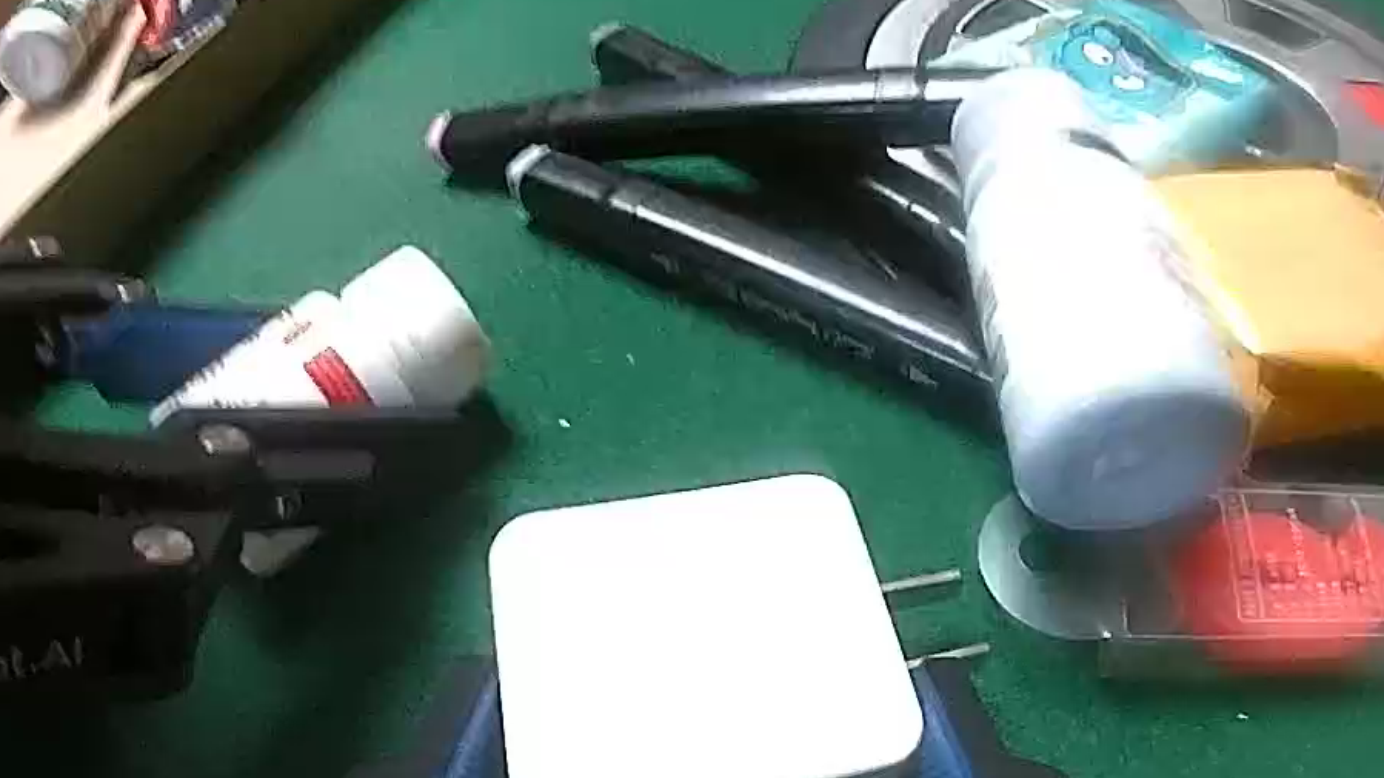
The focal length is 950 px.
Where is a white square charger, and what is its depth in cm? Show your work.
Position in the image: (687, 638)
Opposite edges: (497, 707), (902, 646)
Apparent size = √((902 − 497)² + (707 − 646)²) = 410 px
Actual size ≈ 5.0 cm
Distance from the camera = focal length × actual size / apparent size = 950 × 5.0 / 410 = 11.6 cm
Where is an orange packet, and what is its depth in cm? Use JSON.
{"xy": [1337, 284], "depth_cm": 13.7}
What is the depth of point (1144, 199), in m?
0.129
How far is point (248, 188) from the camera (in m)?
0.234
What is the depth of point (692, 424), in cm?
17.1
